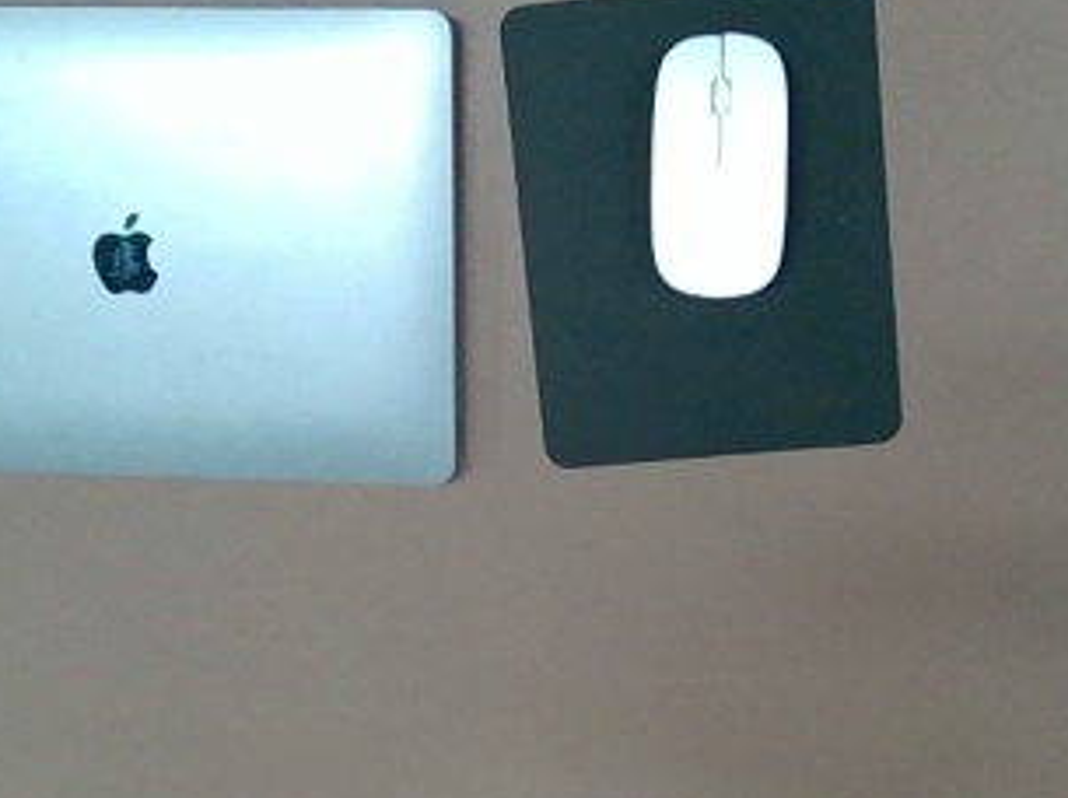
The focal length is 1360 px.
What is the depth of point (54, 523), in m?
0.648
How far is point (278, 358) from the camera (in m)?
0.620
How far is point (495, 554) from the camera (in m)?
0.641
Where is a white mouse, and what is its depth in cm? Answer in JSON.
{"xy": [723, 85], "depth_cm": 58.1}
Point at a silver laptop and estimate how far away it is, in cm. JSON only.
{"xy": [113, 239], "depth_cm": 61.5}
